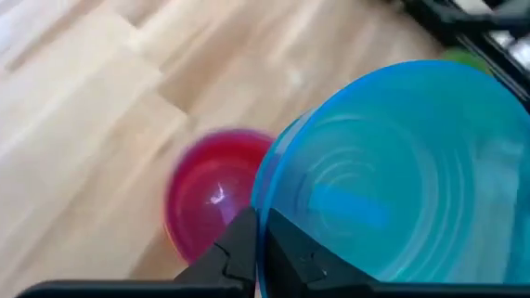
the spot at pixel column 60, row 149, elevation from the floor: 0.0 centimetres
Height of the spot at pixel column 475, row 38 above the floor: 3.0 centimetres
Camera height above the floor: 26.7 centimetres
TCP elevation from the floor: 16.6 centimetres
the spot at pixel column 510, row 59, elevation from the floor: 2.7 centimetres
